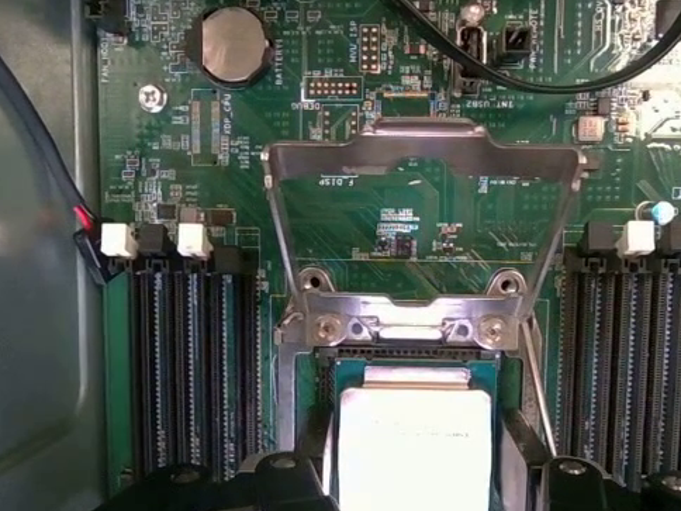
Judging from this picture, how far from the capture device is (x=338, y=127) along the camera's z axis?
160 mm

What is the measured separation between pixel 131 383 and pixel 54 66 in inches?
3.55

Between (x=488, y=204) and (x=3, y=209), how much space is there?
0.123 m

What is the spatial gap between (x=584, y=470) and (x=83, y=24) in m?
0.170

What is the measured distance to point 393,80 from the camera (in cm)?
15.8

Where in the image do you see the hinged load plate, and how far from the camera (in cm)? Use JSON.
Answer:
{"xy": [422, 152], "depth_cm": 10.3}

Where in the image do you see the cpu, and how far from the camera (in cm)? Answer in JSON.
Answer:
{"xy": [414, 459], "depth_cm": 14.3}

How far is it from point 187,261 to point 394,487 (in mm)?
82

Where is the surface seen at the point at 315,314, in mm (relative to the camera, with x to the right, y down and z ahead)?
(-7, 17, 158)

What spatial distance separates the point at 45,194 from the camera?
0.148m

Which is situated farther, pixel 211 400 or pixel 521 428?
pixel 211 400

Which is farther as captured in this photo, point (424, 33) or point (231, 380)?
point (231, 380)

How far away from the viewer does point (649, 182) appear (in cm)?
15.2

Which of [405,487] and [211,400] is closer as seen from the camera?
[405,487]

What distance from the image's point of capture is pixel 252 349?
163mm

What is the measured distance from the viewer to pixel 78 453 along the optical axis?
0.528 ft

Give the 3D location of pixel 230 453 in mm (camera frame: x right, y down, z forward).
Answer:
(-33, 60, 166)

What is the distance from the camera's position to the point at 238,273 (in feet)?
0.482

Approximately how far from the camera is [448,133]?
0.098 m
